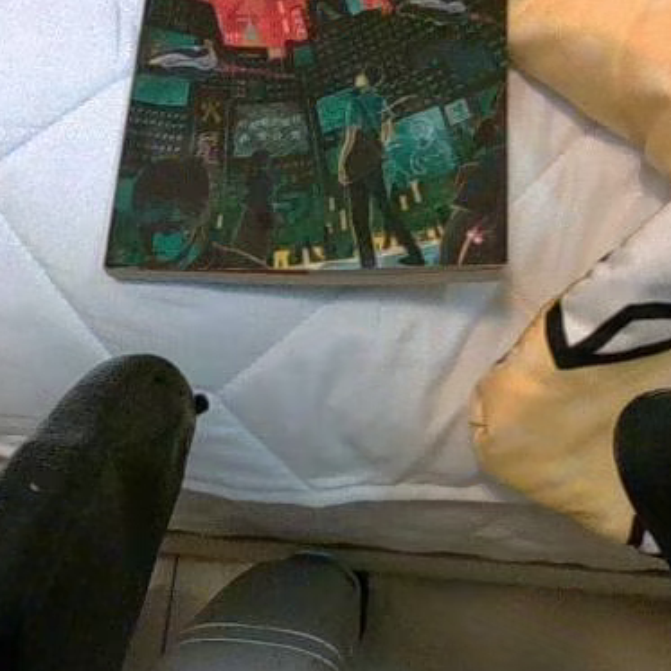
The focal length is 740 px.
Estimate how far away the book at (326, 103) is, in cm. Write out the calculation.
True span: about 14.2 cm
Edges: (128, 103), (504, 103)
Span in the image = 504 - 128 = 376 px
Distance from the camera = focal length * true span / span in the image = 740 * 14.2 / 376 = 27.9 cm
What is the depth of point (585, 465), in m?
0.270
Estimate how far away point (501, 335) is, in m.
0.269
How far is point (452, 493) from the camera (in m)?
0.311
